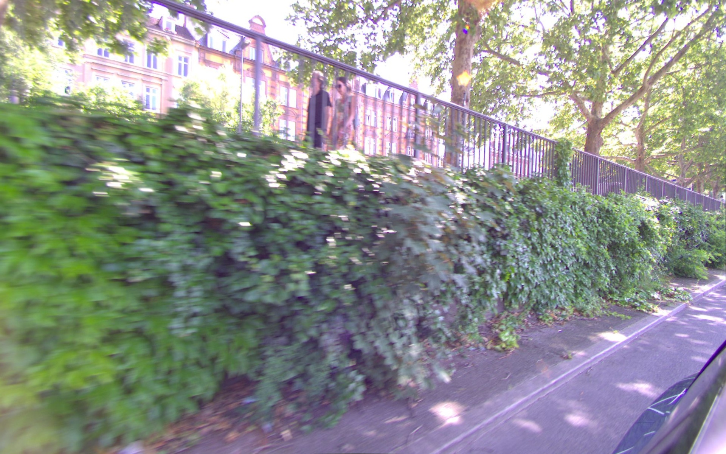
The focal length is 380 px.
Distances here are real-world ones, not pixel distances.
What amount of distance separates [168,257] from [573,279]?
6566 mm

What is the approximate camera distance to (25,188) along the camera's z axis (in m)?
1.95

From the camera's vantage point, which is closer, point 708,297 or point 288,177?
point 288,177

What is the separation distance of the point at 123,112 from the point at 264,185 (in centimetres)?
95

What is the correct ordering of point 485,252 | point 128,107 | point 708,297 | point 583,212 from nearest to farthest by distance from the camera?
1. point 128,107
2. point 485,252
3. point 583,212
4. point 708,297

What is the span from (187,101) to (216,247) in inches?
37.5

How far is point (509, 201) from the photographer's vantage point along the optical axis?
14.4 feet

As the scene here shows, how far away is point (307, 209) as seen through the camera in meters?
2.68

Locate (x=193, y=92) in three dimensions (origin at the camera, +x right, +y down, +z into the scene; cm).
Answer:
(-104, -79, 237)

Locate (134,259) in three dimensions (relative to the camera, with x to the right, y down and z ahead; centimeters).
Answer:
(-120, 19, 202)

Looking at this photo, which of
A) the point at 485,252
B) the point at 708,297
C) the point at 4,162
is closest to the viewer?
the point at 4,162

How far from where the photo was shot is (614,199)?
7.37 metres

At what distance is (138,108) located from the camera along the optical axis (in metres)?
2.39

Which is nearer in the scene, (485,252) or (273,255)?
(273,255)

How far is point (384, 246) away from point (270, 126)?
1.12m

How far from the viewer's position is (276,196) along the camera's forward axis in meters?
2.61

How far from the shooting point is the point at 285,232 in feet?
8.40

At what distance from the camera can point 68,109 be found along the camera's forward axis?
2256mm

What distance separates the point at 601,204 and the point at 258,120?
21.7 feet

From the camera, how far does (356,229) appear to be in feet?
9.41

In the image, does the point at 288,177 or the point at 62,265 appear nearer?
the point at 62,265

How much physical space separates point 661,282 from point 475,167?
23.6 feet

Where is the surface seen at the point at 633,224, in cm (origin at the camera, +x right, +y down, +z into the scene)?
(525, 3, 715)
